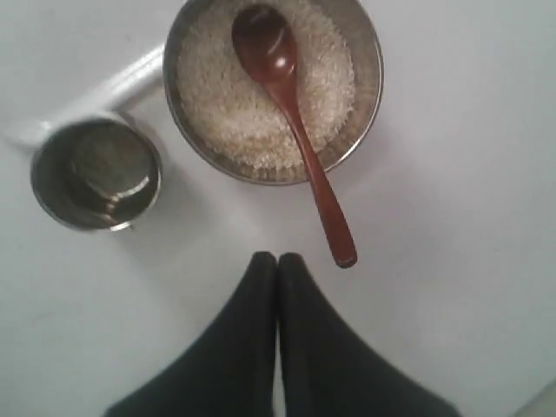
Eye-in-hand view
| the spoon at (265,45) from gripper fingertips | 19 centimetres. |
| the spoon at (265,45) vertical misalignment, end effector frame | Up: 6 centimetres. |
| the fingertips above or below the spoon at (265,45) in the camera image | Below. |
